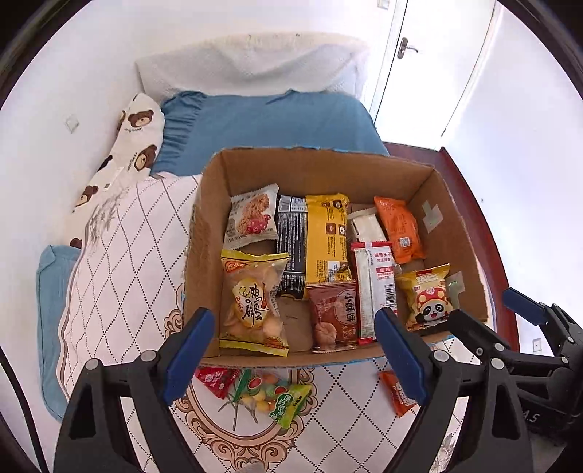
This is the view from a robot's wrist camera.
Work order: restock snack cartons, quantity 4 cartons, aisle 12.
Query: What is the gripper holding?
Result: Nothing
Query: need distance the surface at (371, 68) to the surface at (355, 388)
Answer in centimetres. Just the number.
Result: 175.3
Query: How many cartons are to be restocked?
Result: The work order calls for 4 cartons.
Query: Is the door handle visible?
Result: Yes, it is
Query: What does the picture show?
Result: A cardboard box of packaged snacks sits on a patterned cover in a bedroom, with a few more packets lying in front of it and dark gripper parts with blue tips in the foreground.
